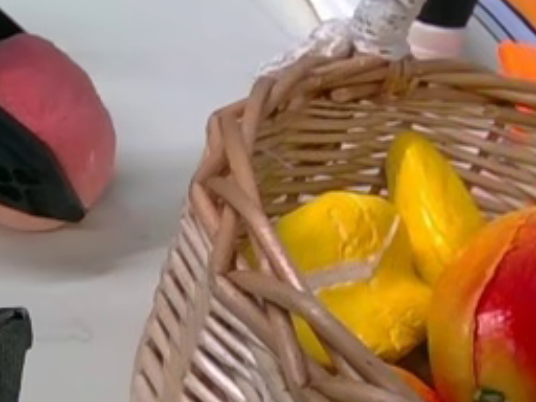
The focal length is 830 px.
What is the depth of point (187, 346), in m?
0.209
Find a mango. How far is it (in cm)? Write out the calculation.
Location: (438, 210)
Edge pixels: (401, 215), (468, 190)
Apparent size = √((468 − 401)² + (215 − 190)²) = 72 px
Physical size ≈ 2.5 cm
Distance = focal length × physical size / apparent size = 830 × 2.5 / 72 = 28.8 cm
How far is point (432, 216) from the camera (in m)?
0.274
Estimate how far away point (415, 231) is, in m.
0.275
